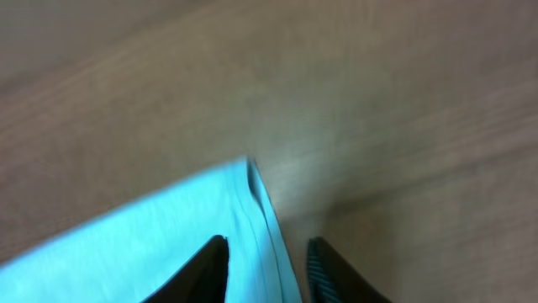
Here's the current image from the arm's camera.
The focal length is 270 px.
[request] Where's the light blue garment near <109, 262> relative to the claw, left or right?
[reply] left
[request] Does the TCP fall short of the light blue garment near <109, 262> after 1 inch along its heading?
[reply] yep
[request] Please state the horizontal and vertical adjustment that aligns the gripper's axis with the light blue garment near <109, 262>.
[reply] left 104 mm; down 70 mm
